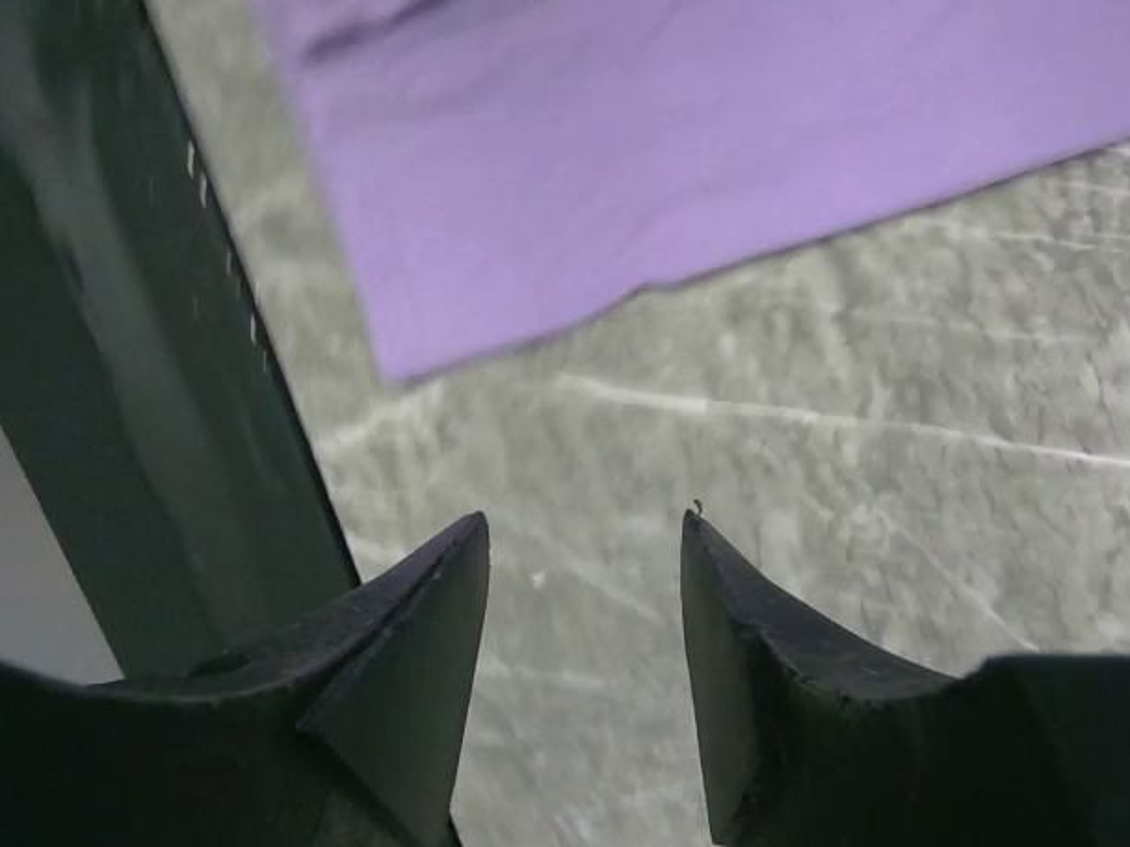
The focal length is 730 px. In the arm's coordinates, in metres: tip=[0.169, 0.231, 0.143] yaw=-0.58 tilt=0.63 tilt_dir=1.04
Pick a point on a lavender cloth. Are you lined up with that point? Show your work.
Lavender cloth: at (528, 158)
Spot straight below the gripper: (611, 405)
Error right in the picture ≈ -0.028 m
Error up in the picture ≈ 0.089 m
Picture right, in the arm's axes = (cos(yaw), sin(yaw)) = (cos(-0.58), sin(-0.58)) = (0.836, -0.548)
Picture up, in the arm's axes = (-sin(yaw), cos(yaw)) = (0.548, 0.836)
Move = error right × picture right + error up × picture up = -0.028 × (0.836, -0.548) + 0.089 × (0.548, 0.836) = (0.025, 0.090) m
Target = tip + move = (0.169, 0.231) + (0.025, 0.090) = (0.194, 0.321) m
Length of the move = √(0.025² + 0.090²) = 0.093 m
Lined up (within 0.02 m)? 0.093 ≥ 0.02, so no
